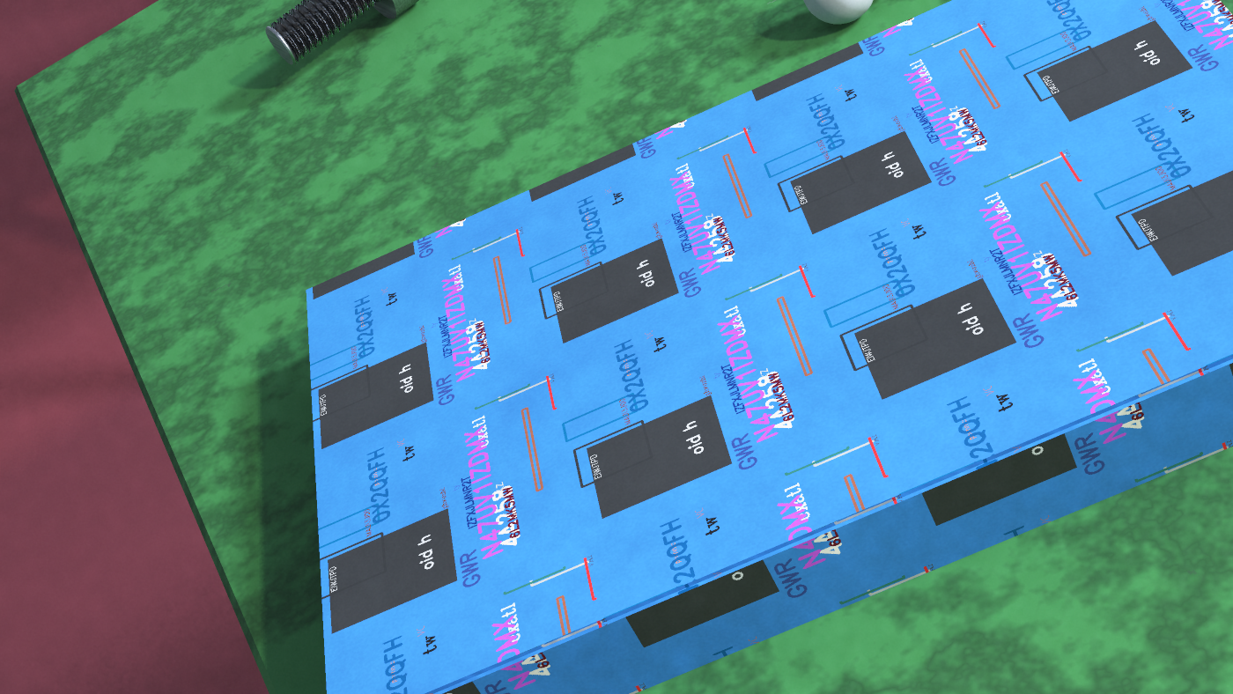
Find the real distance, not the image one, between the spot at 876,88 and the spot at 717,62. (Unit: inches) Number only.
3.6
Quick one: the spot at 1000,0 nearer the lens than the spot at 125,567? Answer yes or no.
yes
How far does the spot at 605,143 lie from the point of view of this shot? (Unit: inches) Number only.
23.1
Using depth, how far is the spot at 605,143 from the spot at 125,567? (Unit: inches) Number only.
44.6
